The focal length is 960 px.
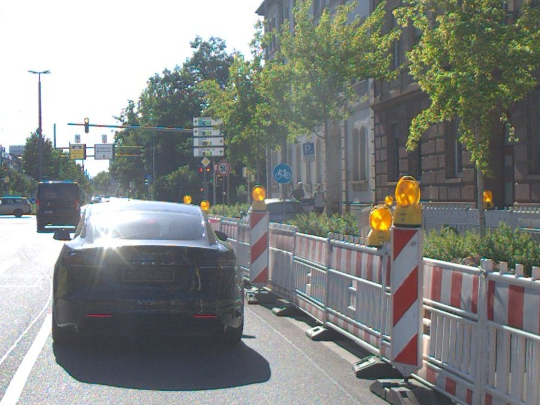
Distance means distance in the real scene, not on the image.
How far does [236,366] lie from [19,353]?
2101mm

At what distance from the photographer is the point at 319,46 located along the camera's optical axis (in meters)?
26.2

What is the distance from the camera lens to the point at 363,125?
3796 cm

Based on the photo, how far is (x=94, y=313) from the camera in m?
8.73

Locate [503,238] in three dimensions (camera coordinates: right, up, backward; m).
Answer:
(3.79, -0.56, -16.33)

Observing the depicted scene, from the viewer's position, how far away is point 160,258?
8873 mm

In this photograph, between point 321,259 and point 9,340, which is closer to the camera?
point 9,340

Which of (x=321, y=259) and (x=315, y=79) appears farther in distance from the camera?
(x=315, y=79)

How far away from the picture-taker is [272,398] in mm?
7398

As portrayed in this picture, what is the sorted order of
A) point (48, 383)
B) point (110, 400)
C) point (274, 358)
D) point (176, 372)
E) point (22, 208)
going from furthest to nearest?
point (22, 208) → point (274, 358) → point (176, 372) → point (48, 383) → point (110, 400)

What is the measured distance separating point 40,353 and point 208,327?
5.47 ft

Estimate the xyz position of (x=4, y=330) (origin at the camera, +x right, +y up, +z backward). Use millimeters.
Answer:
(-3010, -1383, -10729)

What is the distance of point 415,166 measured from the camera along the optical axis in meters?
31.9

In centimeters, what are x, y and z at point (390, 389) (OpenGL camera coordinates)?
(92, -138, -762)

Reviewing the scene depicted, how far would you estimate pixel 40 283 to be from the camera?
16428mm

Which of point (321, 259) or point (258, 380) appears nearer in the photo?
point (258, 380)

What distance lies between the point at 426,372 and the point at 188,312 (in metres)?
2.31

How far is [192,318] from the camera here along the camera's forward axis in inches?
354

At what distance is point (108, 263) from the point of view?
888 cm

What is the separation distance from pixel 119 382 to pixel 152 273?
1340mm

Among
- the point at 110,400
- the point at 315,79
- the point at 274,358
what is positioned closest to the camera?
the point at 110,400

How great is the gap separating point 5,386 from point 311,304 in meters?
5.16

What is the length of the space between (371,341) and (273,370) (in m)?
1.13
